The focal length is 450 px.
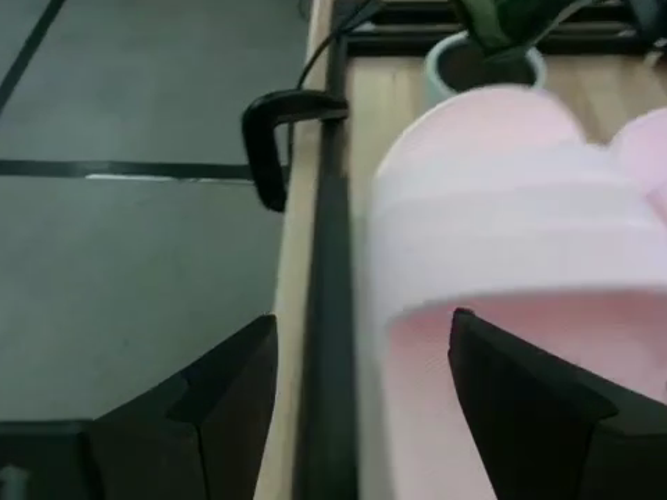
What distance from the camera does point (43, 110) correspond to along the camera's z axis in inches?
65.03

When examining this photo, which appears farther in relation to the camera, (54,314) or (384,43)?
(54,314)

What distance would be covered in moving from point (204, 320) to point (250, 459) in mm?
1187

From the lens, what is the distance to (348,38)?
1.559 feet

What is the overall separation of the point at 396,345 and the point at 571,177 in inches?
3.20

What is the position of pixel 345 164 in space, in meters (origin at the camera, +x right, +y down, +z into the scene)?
(0.010, -0.079, 0.418)

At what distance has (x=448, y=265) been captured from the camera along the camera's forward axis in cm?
12.9

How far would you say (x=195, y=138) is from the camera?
1551mm

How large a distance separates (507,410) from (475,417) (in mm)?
14

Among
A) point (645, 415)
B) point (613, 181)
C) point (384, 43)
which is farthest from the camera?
point (384, 43)

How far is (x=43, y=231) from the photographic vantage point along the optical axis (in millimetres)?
1372

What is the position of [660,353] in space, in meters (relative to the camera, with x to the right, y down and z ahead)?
(0.093, 0.030, 0.130)

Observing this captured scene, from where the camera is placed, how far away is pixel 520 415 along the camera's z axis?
75 millimetres

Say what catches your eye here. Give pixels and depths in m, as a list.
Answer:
- black rail (328,279): 0.349 m

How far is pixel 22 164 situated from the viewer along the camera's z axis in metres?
1.517

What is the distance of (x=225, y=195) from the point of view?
1.423m

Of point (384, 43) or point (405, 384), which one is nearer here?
point (405, 384)

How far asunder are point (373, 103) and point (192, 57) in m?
1.580
